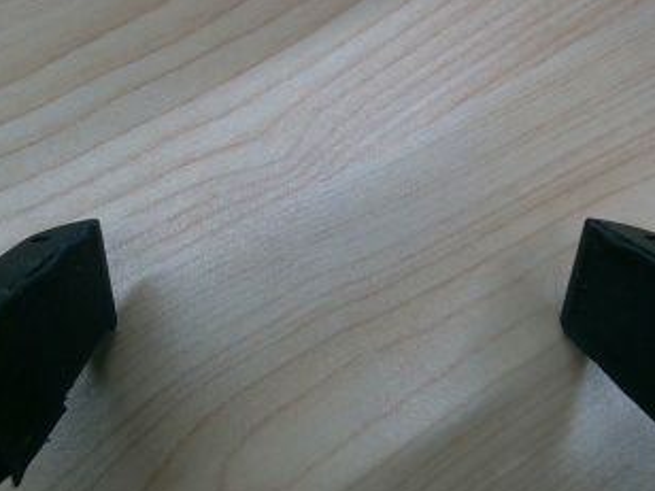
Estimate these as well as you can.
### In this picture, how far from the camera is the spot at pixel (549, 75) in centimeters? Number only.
13

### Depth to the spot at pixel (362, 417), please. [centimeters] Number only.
9

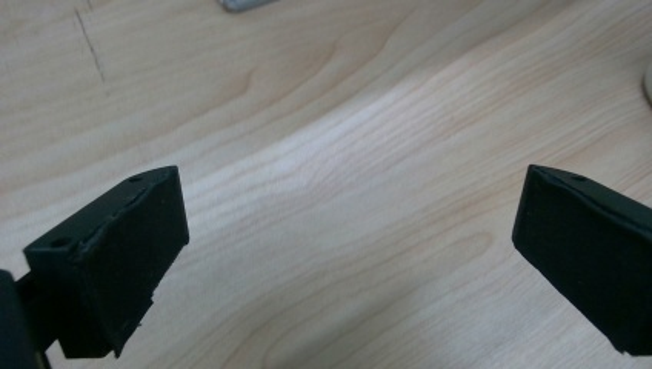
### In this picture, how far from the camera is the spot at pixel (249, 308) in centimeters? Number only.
13

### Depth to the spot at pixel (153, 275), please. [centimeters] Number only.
7

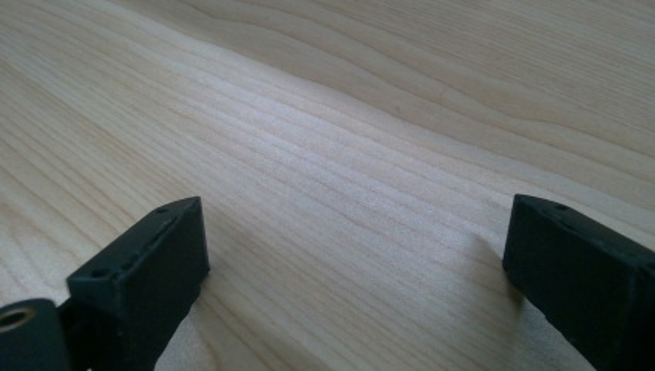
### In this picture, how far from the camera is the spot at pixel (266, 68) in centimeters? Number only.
13

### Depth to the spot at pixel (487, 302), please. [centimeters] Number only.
9

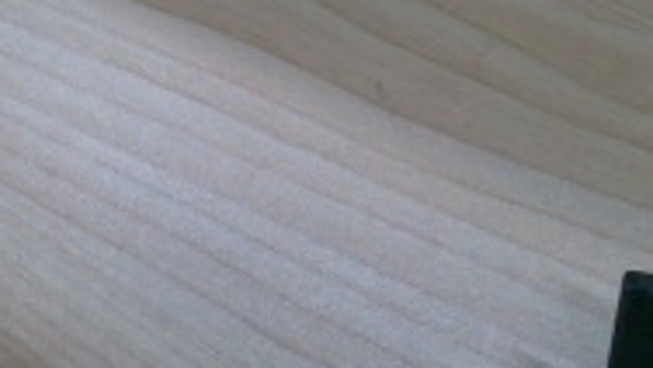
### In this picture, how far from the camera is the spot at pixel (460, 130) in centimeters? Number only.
13

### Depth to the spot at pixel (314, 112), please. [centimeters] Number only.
13

